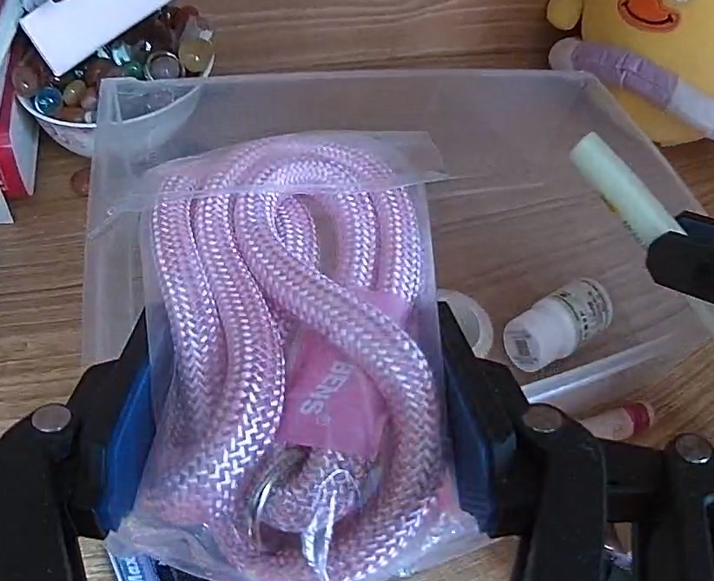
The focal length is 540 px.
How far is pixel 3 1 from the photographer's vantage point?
0.16 m

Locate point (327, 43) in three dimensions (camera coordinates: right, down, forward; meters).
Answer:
(-0.018, -0.168, 0.338)

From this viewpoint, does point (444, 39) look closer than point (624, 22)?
No

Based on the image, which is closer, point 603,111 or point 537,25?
point 603,111

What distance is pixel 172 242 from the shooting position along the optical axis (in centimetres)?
11.5

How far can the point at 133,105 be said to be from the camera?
0.670 ft

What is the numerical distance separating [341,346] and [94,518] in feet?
0.19

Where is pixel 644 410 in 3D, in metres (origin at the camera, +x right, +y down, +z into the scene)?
(0.132, 0.061, 0.219)

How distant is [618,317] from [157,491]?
251mm

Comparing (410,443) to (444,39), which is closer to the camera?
(410,443)

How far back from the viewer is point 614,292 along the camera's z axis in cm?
27.5

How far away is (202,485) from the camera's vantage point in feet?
0.28

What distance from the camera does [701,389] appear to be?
9.74 inches

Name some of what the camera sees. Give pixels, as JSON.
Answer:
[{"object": "bagged pink rope", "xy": [291, 315]}]

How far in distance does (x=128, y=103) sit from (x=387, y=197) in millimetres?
137

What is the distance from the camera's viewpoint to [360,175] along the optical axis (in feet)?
0.45

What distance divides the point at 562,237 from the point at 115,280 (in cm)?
24.1

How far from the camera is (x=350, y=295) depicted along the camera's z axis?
11.1cm
